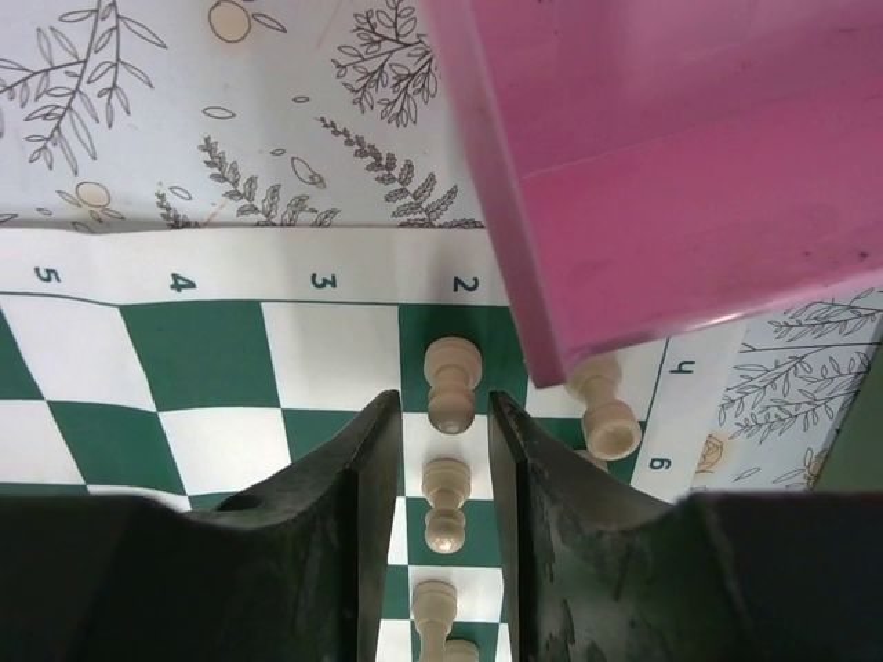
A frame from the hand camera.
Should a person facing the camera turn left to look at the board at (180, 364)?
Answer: no
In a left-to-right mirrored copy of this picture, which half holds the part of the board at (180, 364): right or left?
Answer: right
